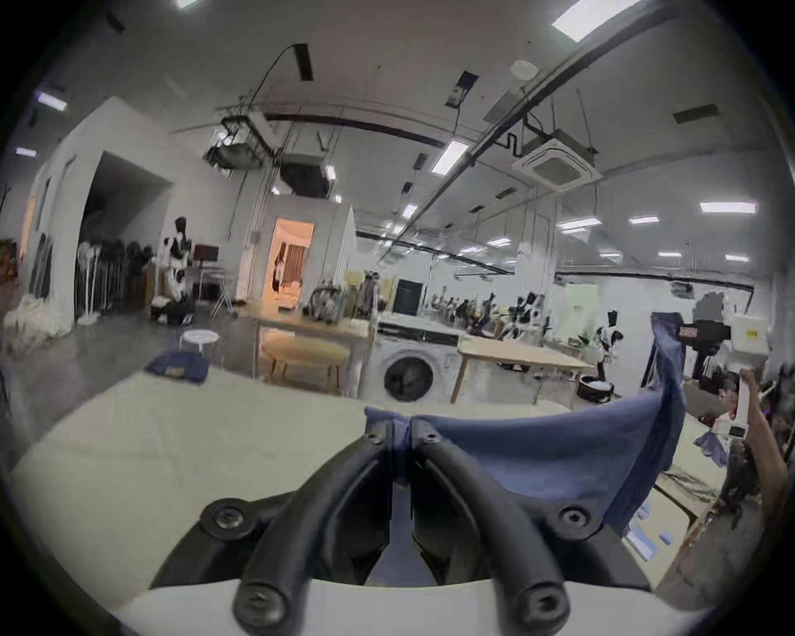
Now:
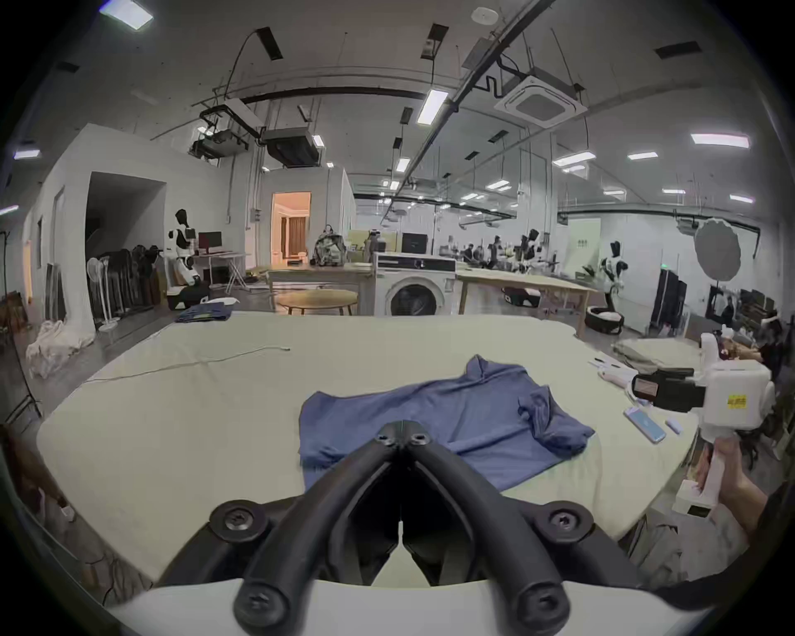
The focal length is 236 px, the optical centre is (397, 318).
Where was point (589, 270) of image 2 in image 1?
[583, 338]
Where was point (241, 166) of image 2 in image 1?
[251, 183]
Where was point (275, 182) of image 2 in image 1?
[281, 207]
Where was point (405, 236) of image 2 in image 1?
[400, 283]
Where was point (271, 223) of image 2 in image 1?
[270, 248]
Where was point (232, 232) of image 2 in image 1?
[229, 249]
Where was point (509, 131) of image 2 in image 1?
[518, 189]
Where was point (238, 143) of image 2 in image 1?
[253, 159]
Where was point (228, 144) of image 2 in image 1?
[243, 158]
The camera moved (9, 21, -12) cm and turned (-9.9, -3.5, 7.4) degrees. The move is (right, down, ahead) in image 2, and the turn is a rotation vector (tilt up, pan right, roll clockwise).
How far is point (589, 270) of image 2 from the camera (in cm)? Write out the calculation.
Same point in image 1: (583, 338)
Lens distortion: too large to triangulate
Depth ≈ 309.7 cm
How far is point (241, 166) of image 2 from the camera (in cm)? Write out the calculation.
Same point in image 1: (251, 183)
Lens distortion: too large to triangulate
Depth ≈ 436.5 cm
